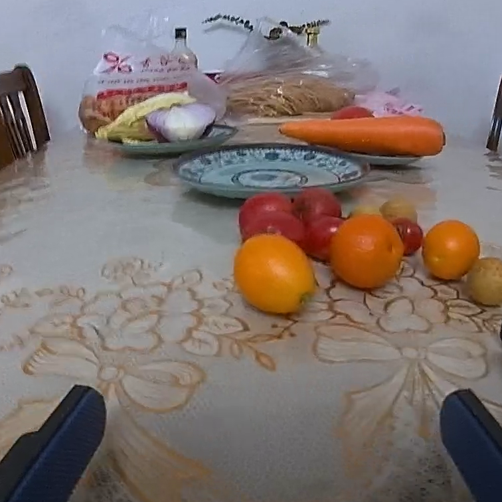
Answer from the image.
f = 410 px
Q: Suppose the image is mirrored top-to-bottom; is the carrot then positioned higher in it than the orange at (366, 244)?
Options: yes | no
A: no
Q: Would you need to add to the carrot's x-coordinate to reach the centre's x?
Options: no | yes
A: no
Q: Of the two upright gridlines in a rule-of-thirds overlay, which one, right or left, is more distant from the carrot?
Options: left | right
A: left
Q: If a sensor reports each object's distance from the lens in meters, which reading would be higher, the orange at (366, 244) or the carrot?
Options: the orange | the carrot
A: the carrot
